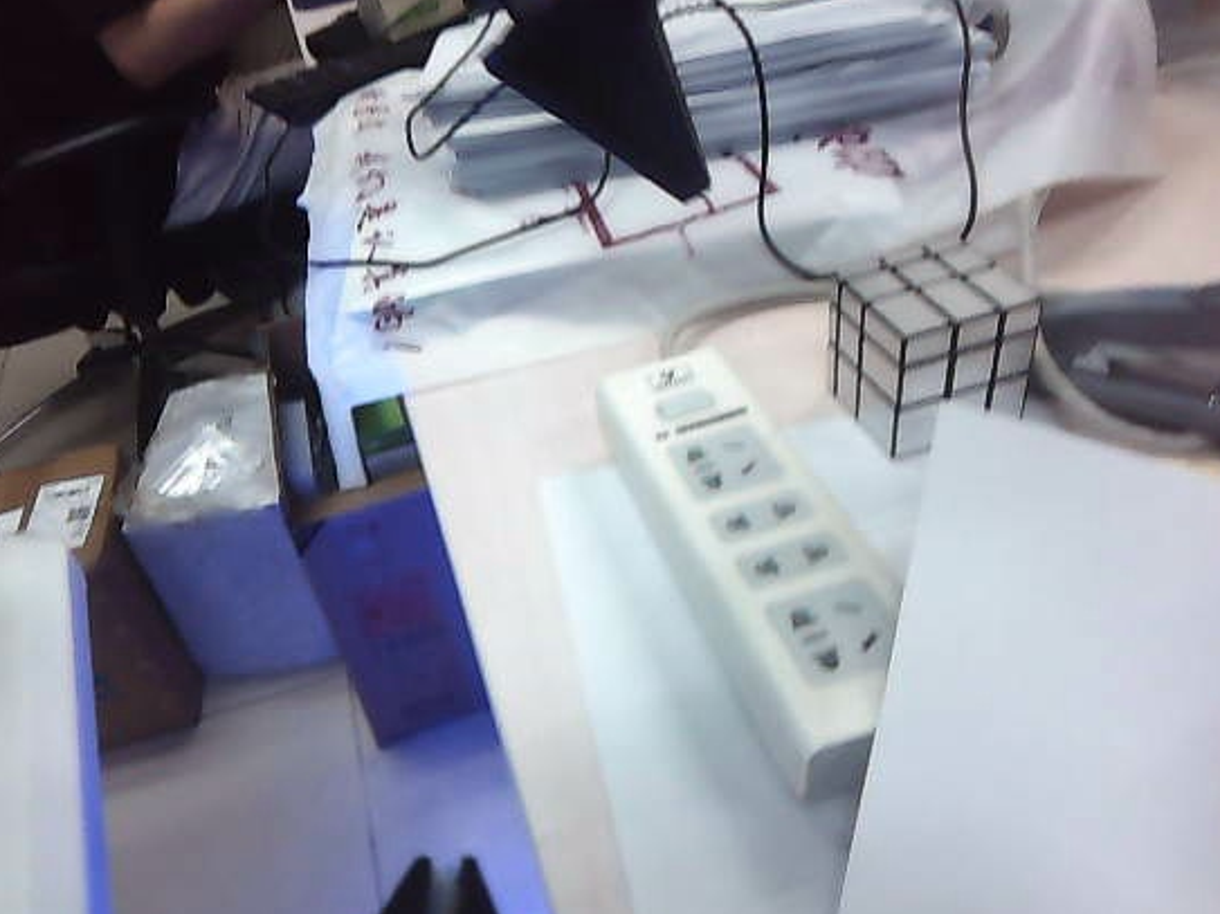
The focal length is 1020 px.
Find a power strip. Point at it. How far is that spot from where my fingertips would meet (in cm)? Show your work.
Where the fingertips would meet: pixel (443, 870), depth ≈ 9.6 cm
Power strip: pixel (791, 598), depth ≈ 32.0 cm
Ahead = object depth - fingertip depth = 32.0 - 9.6 = 22.4 cm
Right of the fingertips ≈ 8.8 cm
Down from the fingertips ≈ 0.2 cm
Distance = √(ahead² + right² + down²) = √(22.4² + 8.8² + 0.2²) = 24.1 cm
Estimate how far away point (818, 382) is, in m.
0.461
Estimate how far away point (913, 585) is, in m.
0.294
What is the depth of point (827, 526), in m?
0.341
